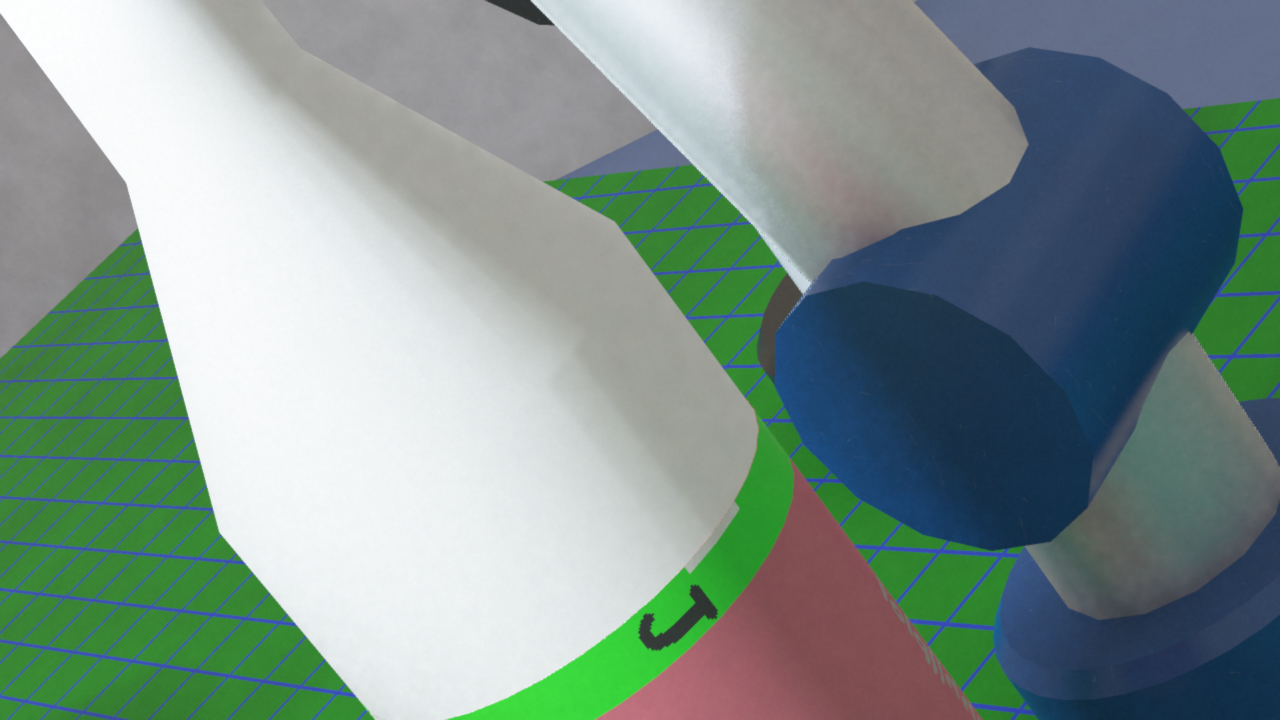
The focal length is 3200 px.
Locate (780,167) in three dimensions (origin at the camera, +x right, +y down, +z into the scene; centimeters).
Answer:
(2.5, -3.5, 57.6)

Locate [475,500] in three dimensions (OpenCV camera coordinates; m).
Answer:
(-0.023, 0.020, 0.452)

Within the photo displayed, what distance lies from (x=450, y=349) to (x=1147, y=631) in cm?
20.2

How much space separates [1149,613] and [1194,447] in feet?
0.112

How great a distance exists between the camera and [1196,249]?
23.42 inches

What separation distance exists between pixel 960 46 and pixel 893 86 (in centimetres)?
238.3

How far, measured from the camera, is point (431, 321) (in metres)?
0.451

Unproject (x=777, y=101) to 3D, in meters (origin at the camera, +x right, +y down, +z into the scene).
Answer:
(0.025, -0.046, 0.570)

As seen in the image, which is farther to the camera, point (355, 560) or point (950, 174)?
point (950, 174)

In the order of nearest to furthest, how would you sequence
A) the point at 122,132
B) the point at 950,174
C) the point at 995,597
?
the point at 122,132 → the point at 950,174 → the point at 995,597

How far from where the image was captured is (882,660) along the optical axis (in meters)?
0.490

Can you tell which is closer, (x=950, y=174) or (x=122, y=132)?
(x=122, y=132)

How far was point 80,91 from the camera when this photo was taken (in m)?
0.451

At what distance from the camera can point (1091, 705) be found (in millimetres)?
604

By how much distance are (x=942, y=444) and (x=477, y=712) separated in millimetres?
147

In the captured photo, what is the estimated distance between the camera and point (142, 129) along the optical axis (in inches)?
17.75

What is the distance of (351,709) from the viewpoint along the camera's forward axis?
0.878 m

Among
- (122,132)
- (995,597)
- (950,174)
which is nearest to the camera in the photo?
(122,132)

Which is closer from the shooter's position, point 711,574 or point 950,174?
point 711,574

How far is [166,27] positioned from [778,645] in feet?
0.417

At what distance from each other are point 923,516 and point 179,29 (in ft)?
0.691

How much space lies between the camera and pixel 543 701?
1.526 feet

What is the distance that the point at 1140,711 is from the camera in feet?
1.966
